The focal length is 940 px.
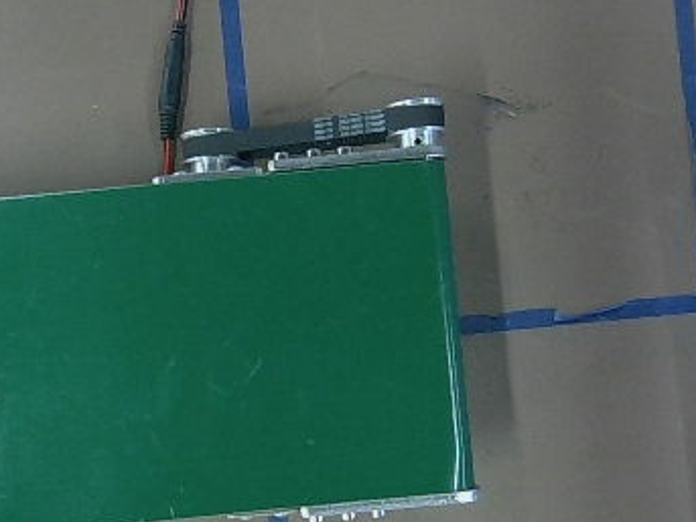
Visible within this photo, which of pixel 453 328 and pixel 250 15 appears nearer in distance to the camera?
pixel 453 328

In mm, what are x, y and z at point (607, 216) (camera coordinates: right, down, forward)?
(135, -23, 501)

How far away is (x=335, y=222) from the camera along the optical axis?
1.380 feet

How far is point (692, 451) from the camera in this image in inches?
19.52

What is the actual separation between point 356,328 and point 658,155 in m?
0.199

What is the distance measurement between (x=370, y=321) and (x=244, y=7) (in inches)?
7.25

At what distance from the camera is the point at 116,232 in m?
0.412

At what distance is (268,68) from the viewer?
490mm

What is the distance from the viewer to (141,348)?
0.409m

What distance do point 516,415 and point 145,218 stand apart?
0.217 metres

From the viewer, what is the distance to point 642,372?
49.6 centimetres

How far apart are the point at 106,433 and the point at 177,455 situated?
33mm

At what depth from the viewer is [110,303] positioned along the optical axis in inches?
16.11

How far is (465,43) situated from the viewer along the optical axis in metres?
0.501

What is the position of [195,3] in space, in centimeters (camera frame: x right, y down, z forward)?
(-7.8, -13.1, 49.0)

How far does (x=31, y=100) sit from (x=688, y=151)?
34.1cm

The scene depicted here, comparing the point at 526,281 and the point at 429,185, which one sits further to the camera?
the point at 526,281

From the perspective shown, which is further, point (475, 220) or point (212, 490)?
point (475, 220)

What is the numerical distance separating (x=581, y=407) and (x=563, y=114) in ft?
0.500

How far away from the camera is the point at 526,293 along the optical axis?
49.4cm

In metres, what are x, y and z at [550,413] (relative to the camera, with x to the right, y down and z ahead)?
(0.106, 0.079, 0.490)
